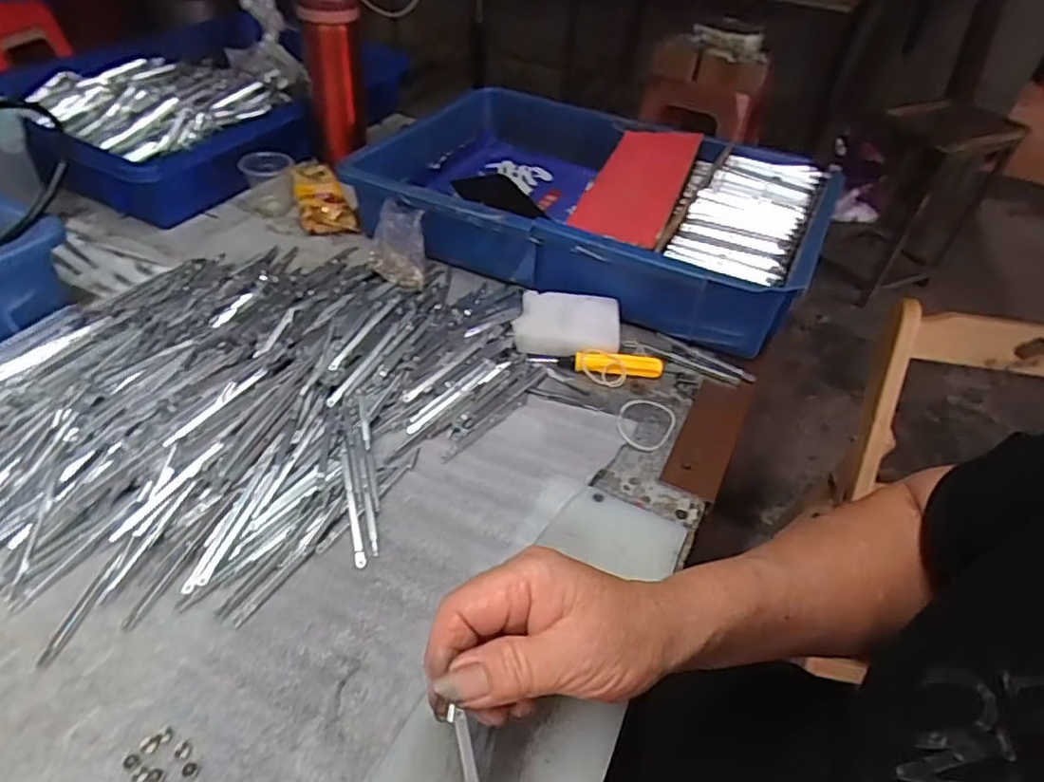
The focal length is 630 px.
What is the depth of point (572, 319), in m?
0.521
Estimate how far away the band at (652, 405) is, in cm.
47.4
